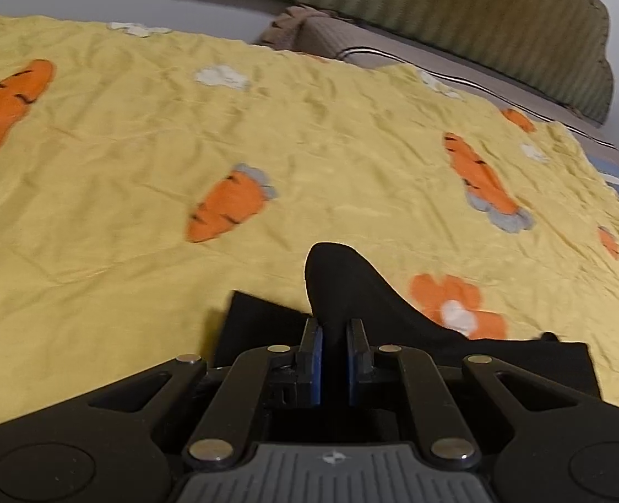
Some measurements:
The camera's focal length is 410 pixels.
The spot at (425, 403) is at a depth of 2.9 inches.
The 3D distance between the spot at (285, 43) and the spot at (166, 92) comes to 32.2 inches.
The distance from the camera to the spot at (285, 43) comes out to 42.9 inches.
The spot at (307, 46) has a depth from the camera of 40.4 inches.
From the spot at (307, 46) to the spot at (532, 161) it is 27.2 inches.
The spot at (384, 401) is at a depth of 4.0 inches.
